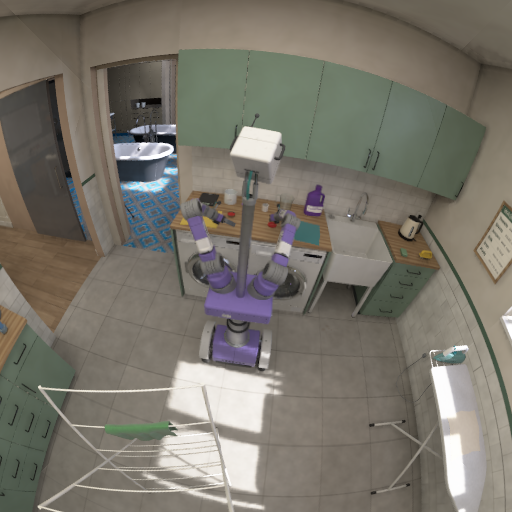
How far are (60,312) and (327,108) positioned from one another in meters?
3.114

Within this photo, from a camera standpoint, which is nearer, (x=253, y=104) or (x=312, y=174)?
(x=253, y=104)

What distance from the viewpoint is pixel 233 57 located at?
1.235 metres

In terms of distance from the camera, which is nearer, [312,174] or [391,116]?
[391,116]

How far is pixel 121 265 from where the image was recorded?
105.43 inches

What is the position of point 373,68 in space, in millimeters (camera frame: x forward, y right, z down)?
(1376, 902, -1440)

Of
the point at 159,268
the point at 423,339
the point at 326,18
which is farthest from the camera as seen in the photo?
the point at 159,268

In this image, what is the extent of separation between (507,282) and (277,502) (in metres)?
2.208

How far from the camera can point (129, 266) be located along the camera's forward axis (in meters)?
2.683

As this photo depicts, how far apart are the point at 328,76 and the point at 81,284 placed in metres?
3.107

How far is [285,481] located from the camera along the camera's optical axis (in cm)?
128.4

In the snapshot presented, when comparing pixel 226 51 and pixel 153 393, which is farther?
pixel 153 393

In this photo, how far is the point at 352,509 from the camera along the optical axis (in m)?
1.071

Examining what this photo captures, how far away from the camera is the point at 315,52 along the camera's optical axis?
1.376m

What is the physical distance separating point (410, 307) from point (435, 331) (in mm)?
506

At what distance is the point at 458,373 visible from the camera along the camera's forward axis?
1.110 meters

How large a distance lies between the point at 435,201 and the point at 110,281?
11.739 ft

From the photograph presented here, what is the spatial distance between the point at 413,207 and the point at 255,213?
1.601 meters

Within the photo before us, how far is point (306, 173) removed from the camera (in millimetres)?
2079

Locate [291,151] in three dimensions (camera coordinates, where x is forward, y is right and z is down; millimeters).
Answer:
(1656, 253, -746)

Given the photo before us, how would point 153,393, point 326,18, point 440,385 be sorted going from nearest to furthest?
point 440,385 < point 326,18 < point 153,393

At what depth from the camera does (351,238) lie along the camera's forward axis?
7.661ft

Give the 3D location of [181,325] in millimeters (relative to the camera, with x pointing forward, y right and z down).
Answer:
(2223, -706, 659)
